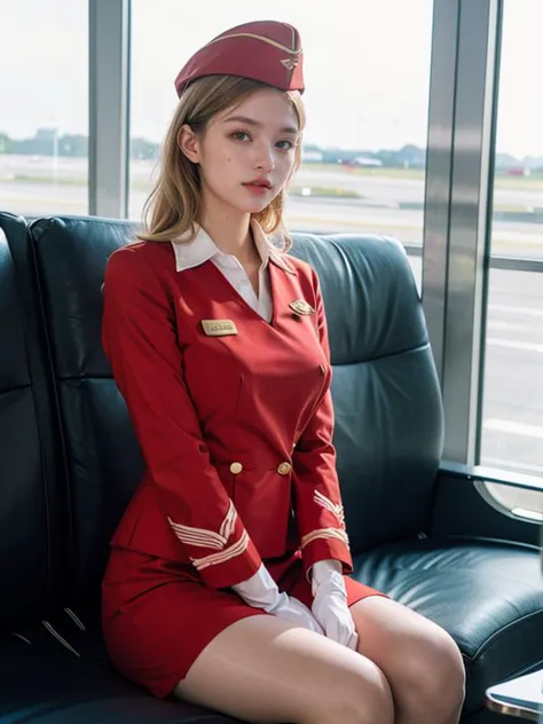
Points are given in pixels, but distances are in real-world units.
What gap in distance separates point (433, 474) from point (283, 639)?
107 centimetres

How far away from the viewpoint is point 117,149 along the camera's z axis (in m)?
3.40

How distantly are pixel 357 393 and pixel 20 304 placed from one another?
0.89 m

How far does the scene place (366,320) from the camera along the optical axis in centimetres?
271

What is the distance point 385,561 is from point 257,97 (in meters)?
1.07

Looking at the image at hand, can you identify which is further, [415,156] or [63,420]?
[415,156]

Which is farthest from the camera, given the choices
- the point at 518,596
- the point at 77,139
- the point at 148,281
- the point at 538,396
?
the point at 77,139

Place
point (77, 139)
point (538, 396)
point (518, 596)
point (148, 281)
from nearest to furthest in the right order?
point (148, 281)
point (518, 596)
point (538, 396)
point (77, 139)

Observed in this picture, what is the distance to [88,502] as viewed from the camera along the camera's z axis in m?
2.10

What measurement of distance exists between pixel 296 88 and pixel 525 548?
4.00 feet

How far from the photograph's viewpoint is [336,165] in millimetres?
3213

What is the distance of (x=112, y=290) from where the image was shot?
1.96 metres

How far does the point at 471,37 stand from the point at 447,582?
4.51 ft

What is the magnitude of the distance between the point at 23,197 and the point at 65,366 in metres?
1.91

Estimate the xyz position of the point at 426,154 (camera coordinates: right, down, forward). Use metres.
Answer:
(0.41, -0.54, 2.97)

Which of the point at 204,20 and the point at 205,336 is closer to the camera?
the point at 205,336

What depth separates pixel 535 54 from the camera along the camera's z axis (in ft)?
9.42

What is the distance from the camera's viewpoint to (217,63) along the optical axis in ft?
6.68

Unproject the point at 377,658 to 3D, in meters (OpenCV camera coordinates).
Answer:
(0.18, 0.49, 1.88)

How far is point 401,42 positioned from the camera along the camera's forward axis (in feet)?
9.89

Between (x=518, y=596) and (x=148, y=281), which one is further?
(x=518, y=596)

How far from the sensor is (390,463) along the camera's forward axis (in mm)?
2662

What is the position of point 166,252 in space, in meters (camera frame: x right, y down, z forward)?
(-0.19, -0.20, 2.02)
